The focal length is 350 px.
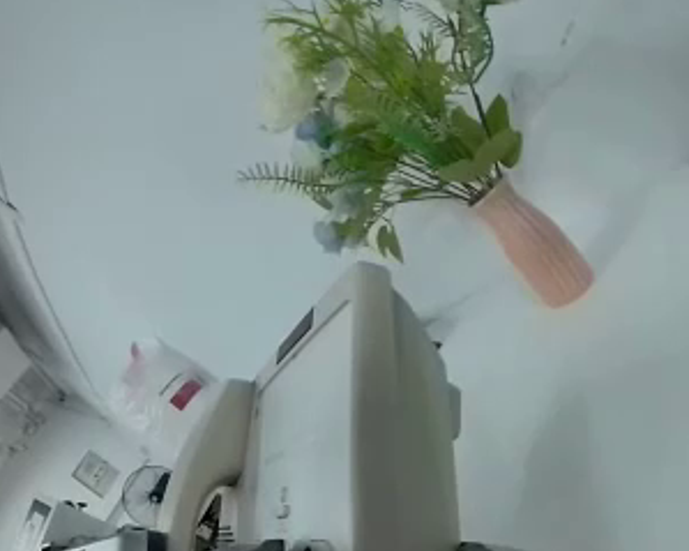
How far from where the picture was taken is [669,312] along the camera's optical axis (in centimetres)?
19.2

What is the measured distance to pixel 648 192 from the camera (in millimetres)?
318

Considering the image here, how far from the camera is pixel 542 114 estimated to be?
35.2cm

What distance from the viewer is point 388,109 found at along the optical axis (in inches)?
8.41

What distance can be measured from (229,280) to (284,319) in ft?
0.51

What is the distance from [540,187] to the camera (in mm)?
394

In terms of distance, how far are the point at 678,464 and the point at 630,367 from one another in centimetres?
8.5

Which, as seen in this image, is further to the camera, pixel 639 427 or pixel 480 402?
pixel 480 402

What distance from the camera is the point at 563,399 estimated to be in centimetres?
22.0

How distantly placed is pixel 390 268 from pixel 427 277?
2.41 inches

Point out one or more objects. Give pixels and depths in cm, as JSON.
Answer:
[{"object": "telephone", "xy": [369, 423], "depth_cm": 9.2}]

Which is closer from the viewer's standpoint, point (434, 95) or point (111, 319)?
point (434, 95)

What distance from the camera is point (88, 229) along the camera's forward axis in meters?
0.97

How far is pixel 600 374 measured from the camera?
20.8 cm

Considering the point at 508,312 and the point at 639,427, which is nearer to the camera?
the point at 639,427

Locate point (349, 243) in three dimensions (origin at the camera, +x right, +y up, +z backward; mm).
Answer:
(5, 37, -404)

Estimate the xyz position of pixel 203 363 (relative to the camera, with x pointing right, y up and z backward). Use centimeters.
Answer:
(-51.1, -29.5, -118.6)

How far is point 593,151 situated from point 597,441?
1.051 ft
